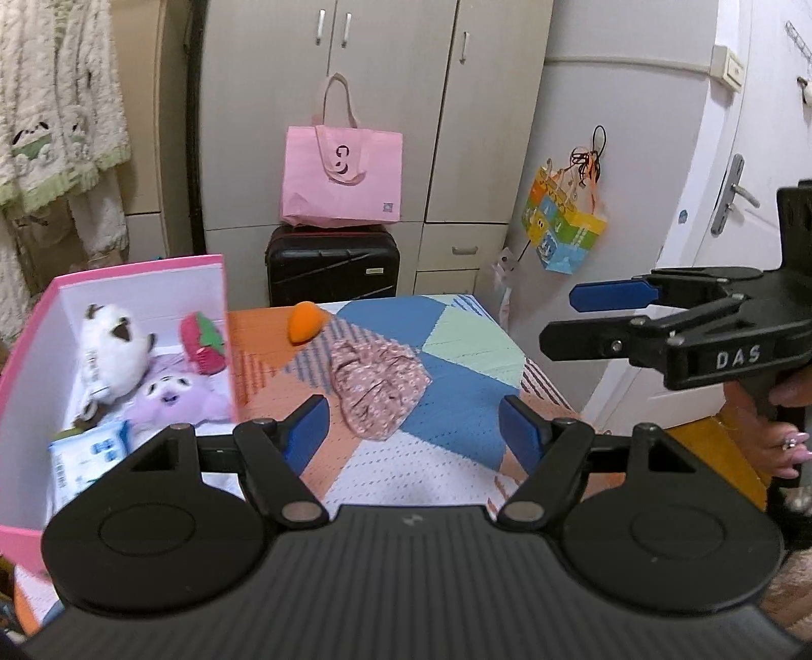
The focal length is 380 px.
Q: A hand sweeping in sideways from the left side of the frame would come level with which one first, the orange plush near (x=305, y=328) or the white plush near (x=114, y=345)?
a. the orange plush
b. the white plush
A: b. the white plush
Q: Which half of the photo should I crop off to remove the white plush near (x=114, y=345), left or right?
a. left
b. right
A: a. left
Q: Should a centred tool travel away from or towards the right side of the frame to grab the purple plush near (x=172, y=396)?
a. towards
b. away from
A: b. away from
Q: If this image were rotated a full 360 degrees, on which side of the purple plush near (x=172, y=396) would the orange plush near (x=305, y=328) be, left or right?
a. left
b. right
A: b. right
